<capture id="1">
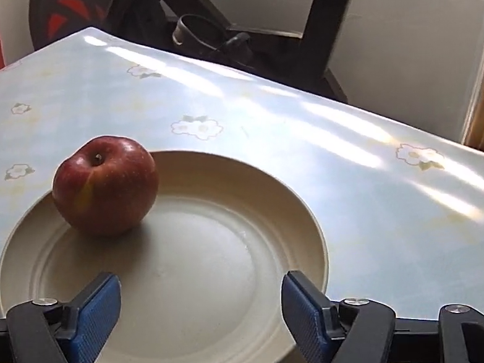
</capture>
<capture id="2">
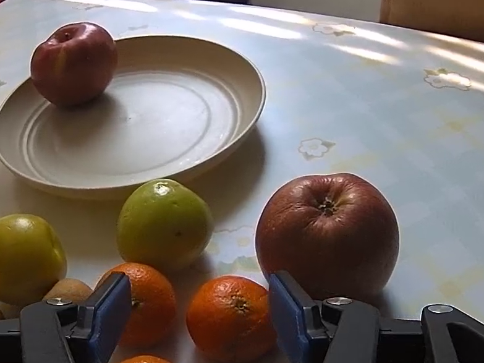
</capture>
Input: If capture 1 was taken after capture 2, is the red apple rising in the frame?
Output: No.
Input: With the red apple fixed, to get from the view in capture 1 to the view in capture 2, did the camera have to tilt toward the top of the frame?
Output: No.
